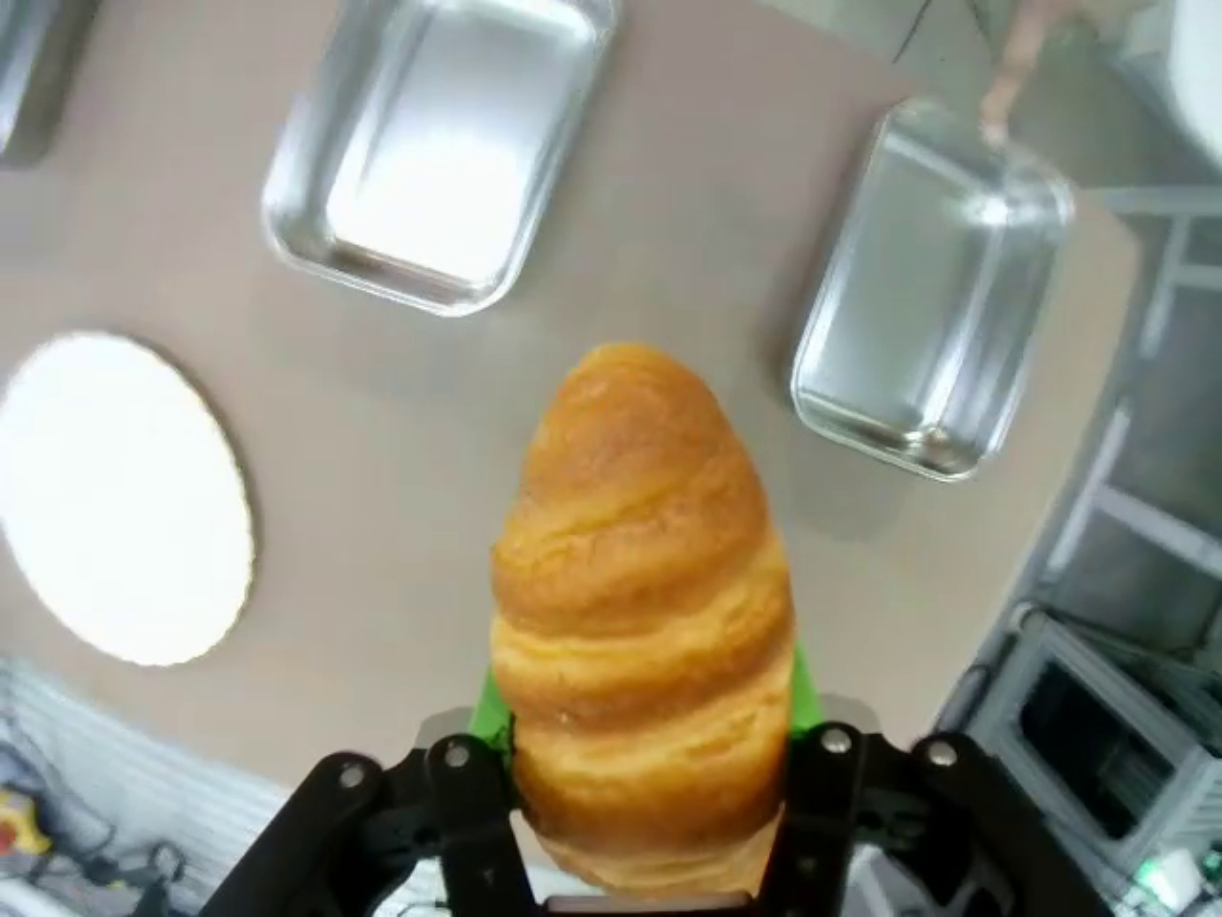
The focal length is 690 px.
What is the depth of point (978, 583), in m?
0.420
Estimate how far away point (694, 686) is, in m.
0.104
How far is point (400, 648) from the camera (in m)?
0.411
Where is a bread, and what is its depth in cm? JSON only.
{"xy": [642, 625], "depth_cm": 10.4}
